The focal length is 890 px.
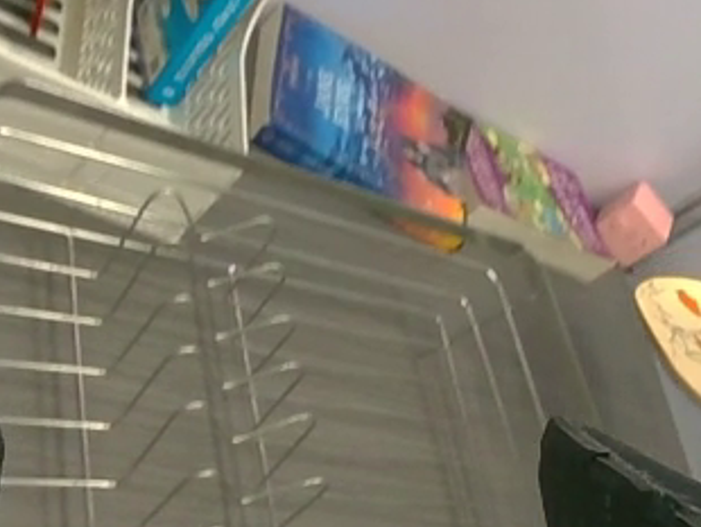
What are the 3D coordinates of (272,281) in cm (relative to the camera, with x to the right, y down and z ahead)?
(-5.4, 1.3, 61.1)

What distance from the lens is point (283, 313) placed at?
601mm

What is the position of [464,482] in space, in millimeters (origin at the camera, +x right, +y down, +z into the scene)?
(82, 158, 634)

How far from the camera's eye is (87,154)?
1.516 feet

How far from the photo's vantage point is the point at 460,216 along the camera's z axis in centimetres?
76.7

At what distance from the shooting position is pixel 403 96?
0.80 meters

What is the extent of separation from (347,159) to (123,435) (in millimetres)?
313

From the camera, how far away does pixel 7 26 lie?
56.3 centimetres

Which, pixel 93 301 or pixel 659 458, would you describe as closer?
pixel 93 301

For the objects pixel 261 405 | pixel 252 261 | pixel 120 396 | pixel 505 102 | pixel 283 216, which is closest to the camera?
pixel 120 396

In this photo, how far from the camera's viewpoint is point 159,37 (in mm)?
607

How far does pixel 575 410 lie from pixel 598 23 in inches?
13.50

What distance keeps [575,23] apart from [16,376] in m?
0.58

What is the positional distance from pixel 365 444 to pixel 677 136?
553mm

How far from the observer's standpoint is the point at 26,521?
408mm

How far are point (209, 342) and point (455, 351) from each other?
0.785 feet

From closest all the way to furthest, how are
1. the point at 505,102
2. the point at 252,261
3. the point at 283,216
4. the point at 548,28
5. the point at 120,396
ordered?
the point at 120,396 → the point at 252,261 → the point at 283,216 → the point at 548,28 → the point at 505,102

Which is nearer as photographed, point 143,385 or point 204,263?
point 143,385

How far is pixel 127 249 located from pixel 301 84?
0.776 ft

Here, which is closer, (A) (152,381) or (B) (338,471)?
(A) (152,381)

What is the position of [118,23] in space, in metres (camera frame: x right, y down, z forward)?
(-0.138, -0.142, 0.532)

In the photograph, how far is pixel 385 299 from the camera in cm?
68.4

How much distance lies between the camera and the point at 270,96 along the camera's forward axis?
26.68 inches
